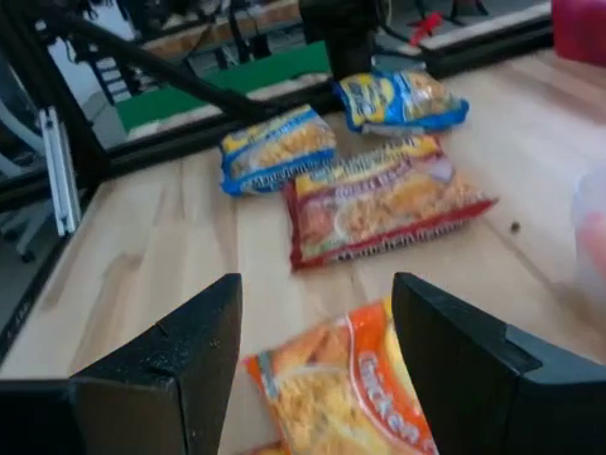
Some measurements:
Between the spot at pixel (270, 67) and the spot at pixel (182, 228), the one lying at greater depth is the spot at pixel (270, 67).
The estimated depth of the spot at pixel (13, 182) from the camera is 21.5 inches.
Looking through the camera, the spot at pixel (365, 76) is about 19.0 inches away.
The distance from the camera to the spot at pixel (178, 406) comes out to 2.3 inches.
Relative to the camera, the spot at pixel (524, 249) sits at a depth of 10.6 inches.
